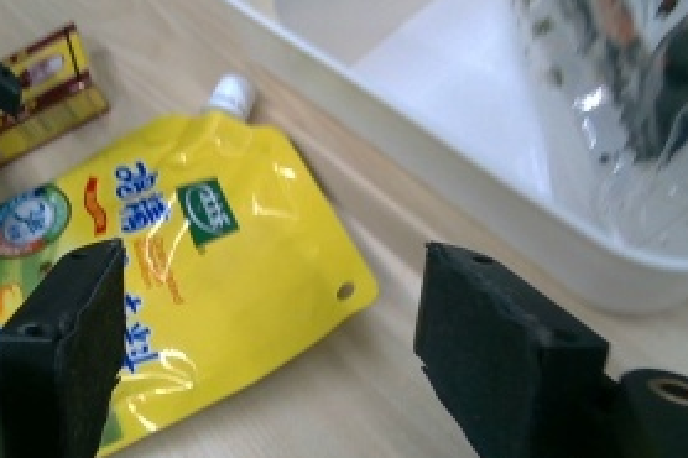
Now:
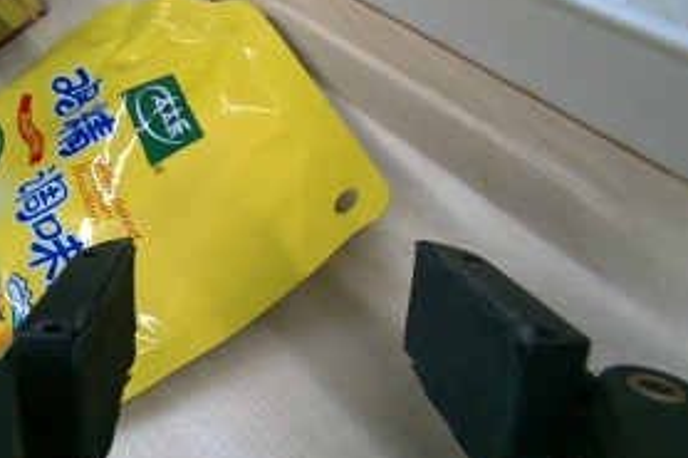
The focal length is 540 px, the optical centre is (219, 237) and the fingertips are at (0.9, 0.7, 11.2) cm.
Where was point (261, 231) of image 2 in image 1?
[279, 306]
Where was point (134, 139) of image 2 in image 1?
[184, 226]
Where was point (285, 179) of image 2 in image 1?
[300, 269]
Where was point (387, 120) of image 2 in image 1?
[378, 232]
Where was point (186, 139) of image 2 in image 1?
[225, 231]
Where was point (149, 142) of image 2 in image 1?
[195, 229]
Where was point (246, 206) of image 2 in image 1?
[268, 287]
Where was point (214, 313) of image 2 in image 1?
[238, 365]
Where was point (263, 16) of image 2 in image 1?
[289, 142]
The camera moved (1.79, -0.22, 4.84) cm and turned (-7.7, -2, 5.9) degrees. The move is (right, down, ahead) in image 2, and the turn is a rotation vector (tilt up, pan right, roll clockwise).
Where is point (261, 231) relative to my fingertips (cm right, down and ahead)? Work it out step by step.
Same point in image 1: (279, 306)
Lens distortion: small
With the camera's turn undone = (279, 306) rotated by (7.7, 2, -5.9) degrees = (301, 226)
Disparity in x = 301 - 261 = 40 px
Pixels from centre = 301 - 219 = 82 px
Depth = (focal length * move right - pixels from centre * move ahead) / disparity = (540 * 1.79 - 82 * 4.84) / 40 = (966.6 - 396.88) / 40 = 569.72 / 40 = 14.2 cm
Right of the camera = (x - centre x) * depth / focal length = (261 - 219) * 14.2 / 540 = 1.1 cm
Down from the camera = (y - centre y) * depth / focal length = (231 - 237) * 14.2 / 540 = -0.2 cm
From the fingertips = (right, down, depth) - fingertips = (1.1, -0.2, 14.2) - (0.9, 0.7, 11.2) = (0.2, -0.9, 3.0) cm
Would the fingertips close on that exact spot? no
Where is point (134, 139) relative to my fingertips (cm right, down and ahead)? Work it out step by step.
Same point in image 1: (184, 226)
Lens distortion: small
With the camera's turn undone = (184, 226) rotated by (7.7, 2, -5.9) degrees = (198, 156)
Disparity in x = 198 - 134 = 64 px
Pixels from centre = 198 - 219 = -21 px
Depth = (focal length * move right - pixels from centre * move ahead) / disparity = (540 * 1.79 - (-21) * 4.84) / 64 = (966.6 - (-101.64)) / 64 = 1068.24 / 64 = 16.7 cm
Right of the camera = (x - centre x) * depth / focal length = (134 - 219) * 16.7 / 540 = -2.6 cm
Down from the camera = (y - centre y) * depth / focal length = (139 - 237) * 16.7 / 540 = -3.0 cm
From the fingertips = (right, down, depth) - fingertips = (-2.6, -3.0, 16.7) - (0.9, 0.7, 11.2) = (-3.5, -3.7, 5.5) cm
Would the fingertips close on that exact spot? no
